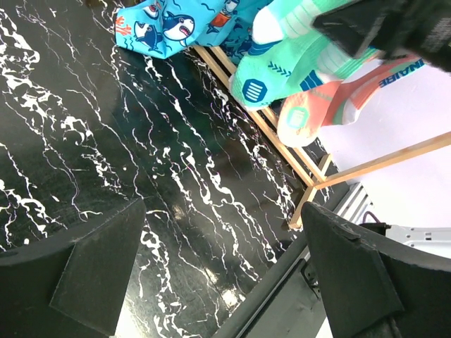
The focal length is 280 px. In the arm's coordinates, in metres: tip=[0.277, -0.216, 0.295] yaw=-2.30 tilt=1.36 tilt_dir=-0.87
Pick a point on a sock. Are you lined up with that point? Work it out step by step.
Sock: at (287, 51)
Where the gripper would land if it went straight down: (101, 262)
Error right in the image ≈ 0.164 m
Error up in the image ≈ 0.305 m
Image right, in the arm's axes = (cos(yaw), sin(yaw)) = (cos(-2.30), sin(-2.30)) = (-0.666, -0.746)
Image up, in the arm's axes = (-sin(yaw), cos(yaw)) = (0.746, -0.666)
Move = error right · image right + error up · image up = 0.164 · (-0.666, -0.746) + 0.305 · (0.746, -0.666) = (0.118, -0.325) m
Goal = tip + move = (0.277, -0.216) + (0.118, -0.325) = (0.395, -0.541) m
Distance to move = √(0.118² + (-0.325)²) = 0.346 m
Lined up (within 0.02 m)? 0.346 ≥ 0.02, so no
